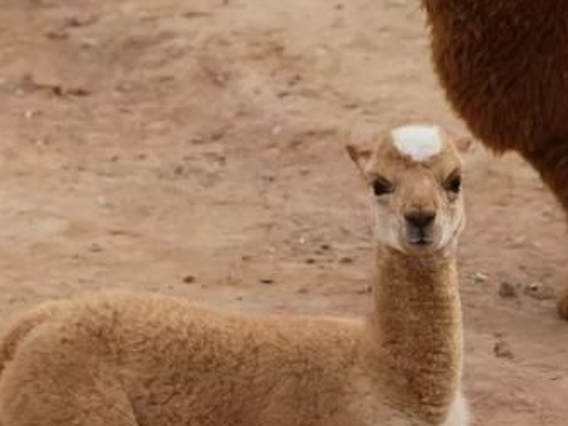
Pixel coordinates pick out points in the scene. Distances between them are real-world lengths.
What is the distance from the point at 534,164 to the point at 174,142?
442 cm

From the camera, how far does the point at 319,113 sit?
65.6 ft

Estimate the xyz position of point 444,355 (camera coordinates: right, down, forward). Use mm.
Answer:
(409, 364, 11227)

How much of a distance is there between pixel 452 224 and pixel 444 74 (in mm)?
4305

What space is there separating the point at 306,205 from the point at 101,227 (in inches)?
43.9

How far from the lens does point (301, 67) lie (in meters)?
21.1

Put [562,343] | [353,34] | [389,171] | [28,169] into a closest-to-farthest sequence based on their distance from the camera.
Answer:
1. [389,171]
2. [562,343]
3. [28,169]
4. [353,34]

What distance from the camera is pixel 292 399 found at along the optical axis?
449 inches

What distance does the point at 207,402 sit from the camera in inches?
454

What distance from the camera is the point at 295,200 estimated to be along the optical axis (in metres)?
18.2

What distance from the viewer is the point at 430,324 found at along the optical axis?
439 inches

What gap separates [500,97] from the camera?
15105 mm

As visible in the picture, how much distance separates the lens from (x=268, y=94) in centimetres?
2046

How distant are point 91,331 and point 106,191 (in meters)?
6.55

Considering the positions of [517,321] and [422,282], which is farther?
[517,321]

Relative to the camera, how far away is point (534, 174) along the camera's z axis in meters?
18.8

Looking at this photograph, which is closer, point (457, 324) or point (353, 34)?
point (457, 324)

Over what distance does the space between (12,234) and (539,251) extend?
81.0 inches

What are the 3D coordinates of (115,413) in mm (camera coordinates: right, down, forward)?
(-442, 524, 11519)

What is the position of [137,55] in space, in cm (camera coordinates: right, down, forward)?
(-73, -78, 2182)

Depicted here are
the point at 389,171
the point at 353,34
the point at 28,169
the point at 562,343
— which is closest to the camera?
the point at 389,171

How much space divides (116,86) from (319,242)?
13.8 ft
